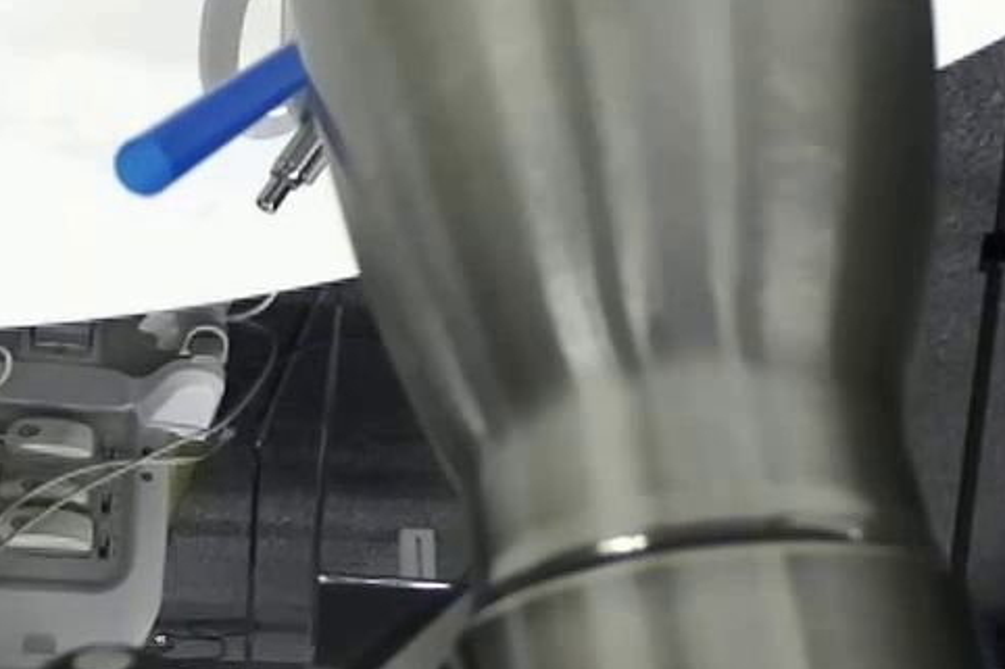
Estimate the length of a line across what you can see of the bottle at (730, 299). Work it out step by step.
Actual size ≈ 4.6 cm
Edges: (387, 338), (922, 278)
Size in the image = √((922 − 387)² + (338 − 278)²) = 538 px
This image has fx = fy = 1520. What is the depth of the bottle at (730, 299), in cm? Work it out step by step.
Depth = focal length × actual size / size in the image = 1520 × 4.6 / 538 = 13.0 cm
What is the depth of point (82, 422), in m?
2.84
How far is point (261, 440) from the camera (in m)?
3.42
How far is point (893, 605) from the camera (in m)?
0.12
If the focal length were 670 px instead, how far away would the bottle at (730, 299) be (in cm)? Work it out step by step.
Depth = focal length × actual size / size in the image = 670 × 4.6 / 538 = 5.7 cm
